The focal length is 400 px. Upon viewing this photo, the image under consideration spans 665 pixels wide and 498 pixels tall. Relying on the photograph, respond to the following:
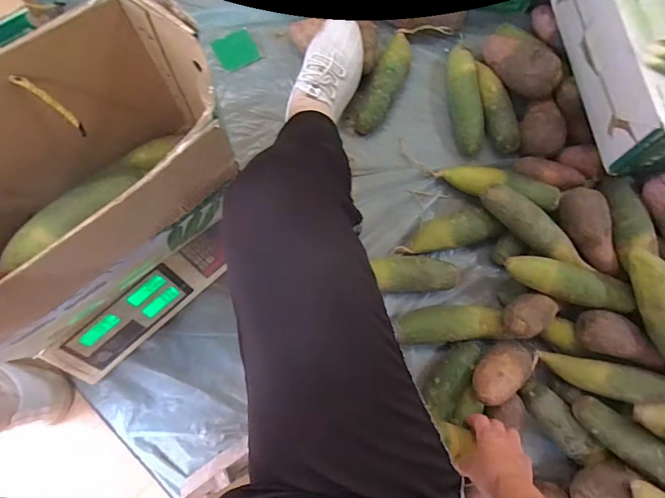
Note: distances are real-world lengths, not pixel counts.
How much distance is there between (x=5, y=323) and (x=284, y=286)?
0.253m

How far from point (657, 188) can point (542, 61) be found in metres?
0.271

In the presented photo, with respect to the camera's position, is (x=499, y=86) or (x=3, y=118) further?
(x=499, y=86)

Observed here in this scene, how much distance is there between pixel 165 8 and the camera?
1.119 feet

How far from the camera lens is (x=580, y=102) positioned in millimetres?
688

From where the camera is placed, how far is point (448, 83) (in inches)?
28.99

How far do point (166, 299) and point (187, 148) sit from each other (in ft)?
1.215

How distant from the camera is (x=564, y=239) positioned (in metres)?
0.629

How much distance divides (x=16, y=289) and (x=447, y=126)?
69.3cm

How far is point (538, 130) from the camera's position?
72.0 cm

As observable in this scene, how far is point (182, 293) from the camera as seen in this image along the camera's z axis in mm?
642

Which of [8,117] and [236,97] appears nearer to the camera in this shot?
[8,117]

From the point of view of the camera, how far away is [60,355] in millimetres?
566

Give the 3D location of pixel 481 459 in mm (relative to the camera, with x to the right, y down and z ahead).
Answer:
(197, 279, 536)

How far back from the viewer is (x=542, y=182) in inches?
26.53

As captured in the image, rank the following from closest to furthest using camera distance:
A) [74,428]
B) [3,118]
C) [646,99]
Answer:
[3,118] → [646,99] → [74,428]

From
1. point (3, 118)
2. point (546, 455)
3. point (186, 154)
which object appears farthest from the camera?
point (546, 455)

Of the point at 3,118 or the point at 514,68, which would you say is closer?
the point at 3,118

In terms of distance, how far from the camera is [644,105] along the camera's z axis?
0.532 meters

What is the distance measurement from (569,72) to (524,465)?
63.7 cm

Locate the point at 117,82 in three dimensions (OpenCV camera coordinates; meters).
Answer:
(-0.224, -0.174, 0.421)

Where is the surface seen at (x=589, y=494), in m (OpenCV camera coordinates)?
(0.377, 0.360, 0.592)

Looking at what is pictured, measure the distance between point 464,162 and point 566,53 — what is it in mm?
249
